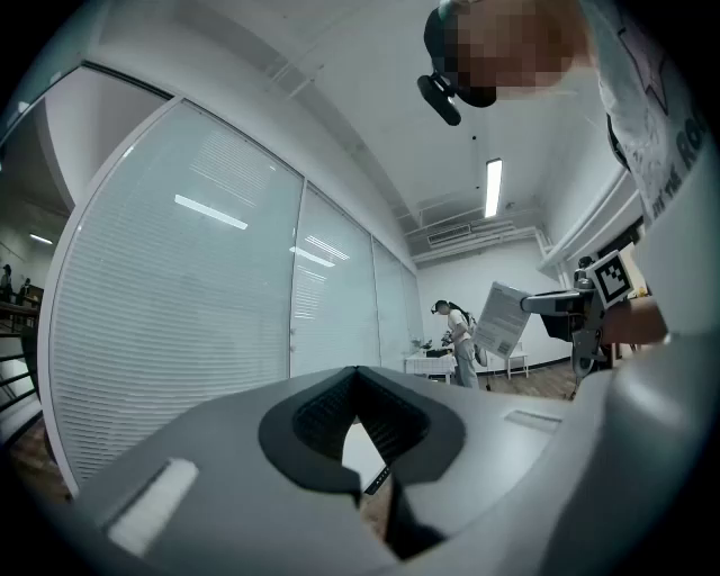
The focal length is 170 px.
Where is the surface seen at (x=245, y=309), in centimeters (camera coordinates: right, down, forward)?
(-50.9, 11.9, 71.4)

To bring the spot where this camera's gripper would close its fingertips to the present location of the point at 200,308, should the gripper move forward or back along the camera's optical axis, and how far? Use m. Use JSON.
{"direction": "forward", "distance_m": 0.434}

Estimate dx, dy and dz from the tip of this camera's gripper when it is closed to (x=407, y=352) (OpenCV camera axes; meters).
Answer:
(0.823, 1.004, 2.349)

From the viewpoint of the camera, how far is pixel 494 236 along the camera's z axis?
114.21 inches

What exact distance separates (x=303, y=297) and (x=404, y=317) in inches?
78.14

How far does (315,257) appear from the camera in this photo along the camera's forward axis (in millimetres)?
1197

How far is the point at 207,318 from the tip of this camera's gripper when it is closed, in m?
0.761

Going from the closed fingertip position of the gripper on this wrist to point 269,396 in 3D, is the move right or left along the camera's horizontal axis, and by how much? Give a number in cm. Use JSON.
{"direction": "left", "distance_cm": 4.7}

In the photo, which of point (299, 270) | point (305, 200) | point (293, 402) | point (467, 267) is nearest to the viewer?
point (293, 402)

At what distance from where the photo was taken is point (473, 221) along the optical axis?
10.314ft

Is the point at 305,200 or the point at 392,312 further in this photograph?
the point at 392,312

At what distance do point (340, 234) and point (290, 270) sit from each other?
0.715 meters

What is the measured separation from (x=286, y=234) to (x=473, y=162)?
3.015 m

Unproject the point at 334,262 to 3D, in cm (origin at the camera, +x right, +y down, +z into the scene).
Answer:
(-16.1, -18.2, 137.6)

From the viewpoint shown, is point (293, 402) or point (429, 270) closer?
point (293, 402)

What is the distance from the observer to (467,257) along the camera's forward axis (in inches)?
140.57

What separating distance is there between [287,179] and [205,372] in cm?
126.7

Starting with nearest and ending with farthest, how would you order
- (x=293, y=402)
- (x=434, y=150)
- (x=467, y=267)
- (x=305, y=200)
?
(x=293, y=402) < (x=305, y=200) < (x=434, y=150) < (x=467, y=267)

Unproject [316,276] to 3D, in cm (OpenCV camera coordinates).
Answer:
(-26.4, -6.1, 117.0)

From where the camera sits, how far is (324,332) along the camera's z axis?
3.672ft

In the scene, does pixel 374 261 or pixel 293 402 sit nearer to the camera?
pixel 293 402

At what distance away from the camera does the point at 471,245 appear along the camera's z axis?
3.196 metres

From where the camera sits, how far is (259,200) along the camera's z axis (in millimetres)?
861

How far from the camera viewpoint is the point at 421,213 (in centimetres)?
317.0

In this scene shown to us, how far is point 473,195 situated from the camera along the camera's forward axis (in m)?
2.665

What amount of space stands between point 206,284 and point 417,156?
9.265 ft

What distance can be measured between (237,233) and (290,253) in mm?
341
